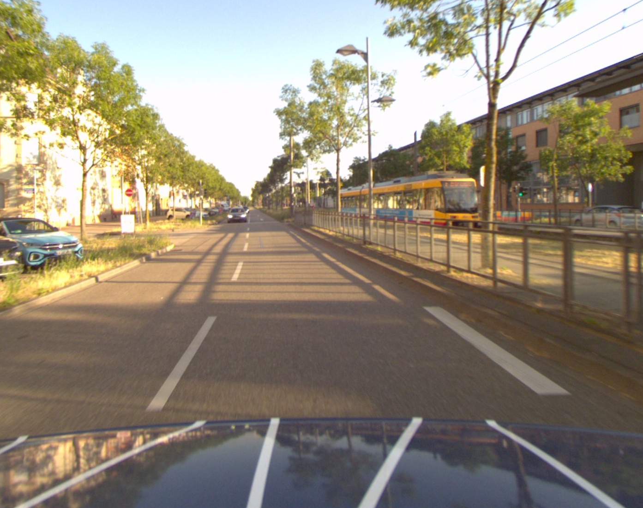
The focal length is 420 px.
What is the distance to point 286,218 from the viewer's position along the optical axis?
38.6 meters

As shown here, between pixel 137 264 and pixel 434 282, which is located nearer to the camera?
pixel 434 282

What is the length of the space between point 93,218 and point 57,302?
3828 centimetres

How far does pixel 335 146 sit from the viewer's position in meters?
23.3

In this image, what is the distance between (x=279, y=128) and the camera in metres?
19.5

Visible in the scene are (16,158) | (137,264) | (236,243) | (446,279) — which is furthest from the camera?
(16,158)

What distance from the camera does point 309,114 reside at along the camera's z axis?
64.8 ft

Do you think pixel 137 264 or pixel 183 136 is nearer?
pixel 137 264

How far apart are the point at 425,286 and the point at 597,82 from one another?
45980 mm

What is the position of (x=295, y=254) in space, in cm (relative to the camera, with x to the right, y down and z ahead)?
(-95, -2, 1380)

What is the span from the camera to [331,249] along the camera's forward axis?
589 inches

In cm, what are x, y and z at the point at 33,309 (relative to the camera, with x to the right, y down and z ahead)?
(-480, 91, 659)

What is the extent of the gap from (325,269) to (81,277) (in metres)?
5.77

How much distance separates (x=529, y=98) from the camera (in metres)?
50.8

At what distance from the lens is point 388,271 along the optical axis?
9446 millimetres

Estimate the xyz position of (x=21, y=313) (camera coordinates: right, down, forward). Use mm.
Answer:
(-4787, 948, 6299)

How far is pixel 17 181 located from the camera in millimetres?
29362

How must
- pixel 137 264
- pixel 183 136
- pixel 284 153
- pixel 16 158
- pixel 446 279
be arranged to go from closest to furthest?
pixel 446 279
pixel 137 264
pixel 16 158
pixel 284 153
pixel 183 136

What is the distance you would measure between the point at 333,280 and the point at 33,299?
577cm

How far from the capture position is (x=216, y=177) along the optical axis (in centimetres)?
6780

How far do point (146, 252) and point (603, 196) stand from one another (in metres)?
46.6

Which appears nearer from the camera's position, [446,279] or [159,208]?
[446,279]

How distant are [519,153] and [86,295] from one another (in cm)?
4573
